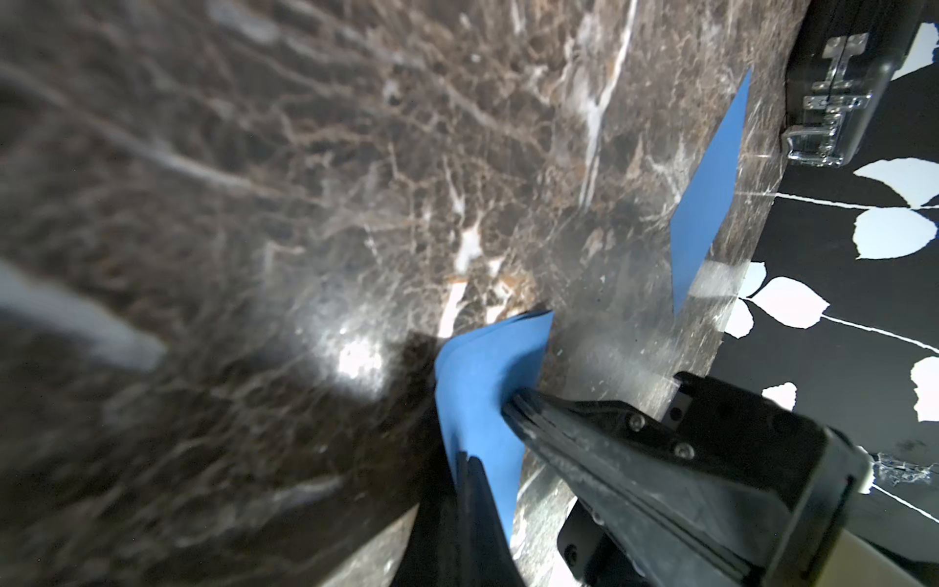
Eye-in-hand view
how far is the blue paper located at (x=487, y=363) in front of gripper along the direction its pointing Approximately 0.012 metres.
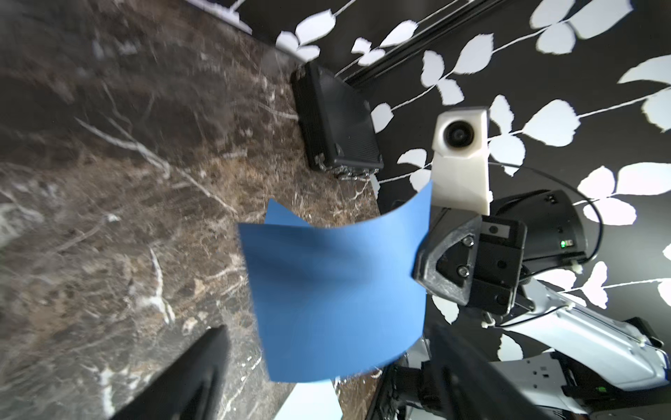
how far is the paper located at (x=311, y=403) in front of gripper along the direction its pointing Approximately 0.127 metres.
